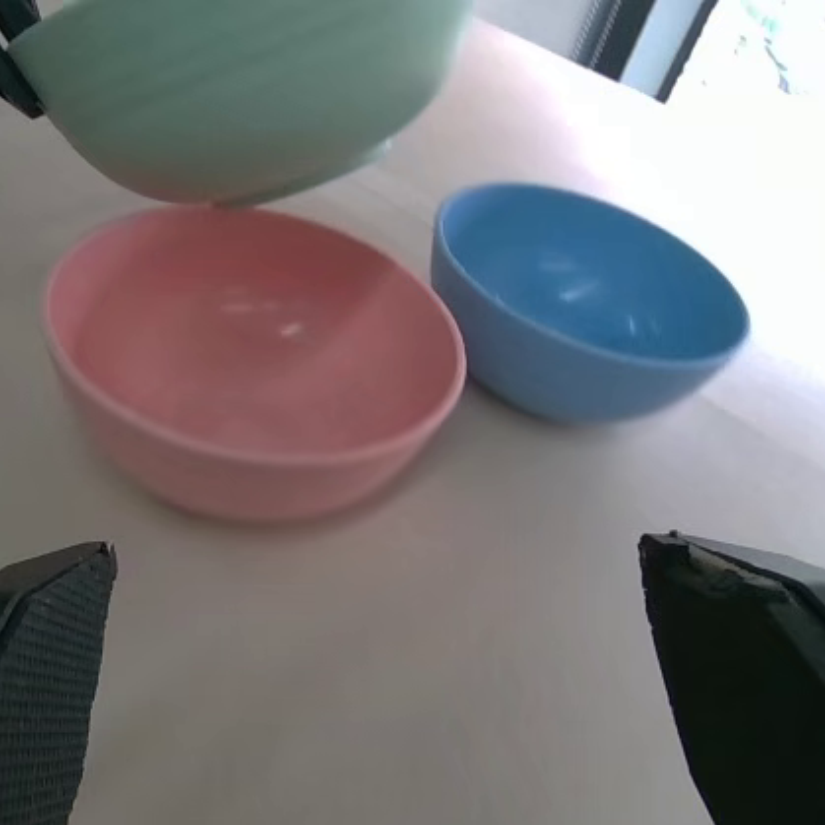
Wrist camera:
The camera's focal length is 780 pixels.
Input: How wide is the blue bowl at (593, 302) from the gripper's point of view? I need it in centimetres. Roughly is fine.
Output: 11 centimetres
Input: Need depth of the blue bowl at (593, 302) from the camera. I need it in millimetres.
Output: 347 millimetres
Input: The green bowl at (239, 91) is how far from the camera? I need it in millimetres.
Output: 187 millimetres
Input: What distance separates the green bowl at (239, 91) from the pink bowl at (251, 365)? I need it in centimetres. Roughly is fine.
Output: 11 centimetres
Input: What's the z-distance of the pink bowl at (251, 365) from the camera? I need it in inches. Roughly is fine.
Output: 11 inches
